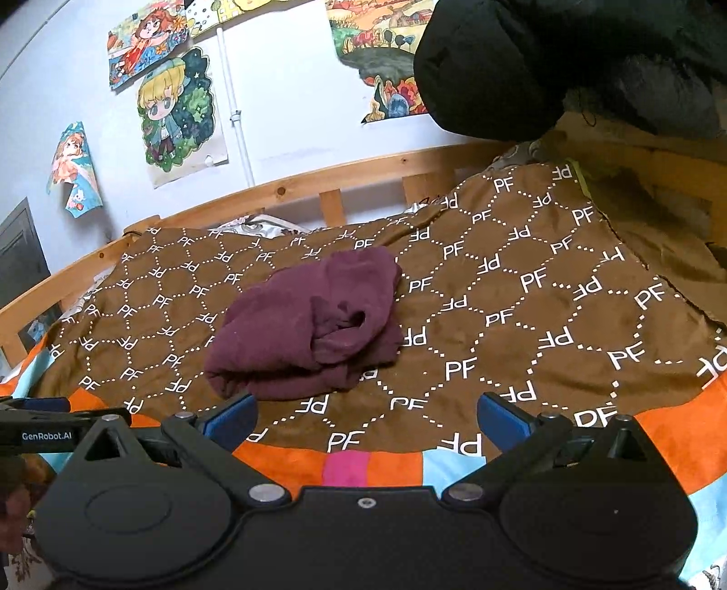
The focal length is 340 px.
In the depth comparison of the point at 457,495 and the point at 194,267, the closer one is the point at 457,495.
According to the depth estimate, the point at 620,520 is four centimetres from the camera.
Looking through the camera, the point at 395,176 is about seventy centimetres away.
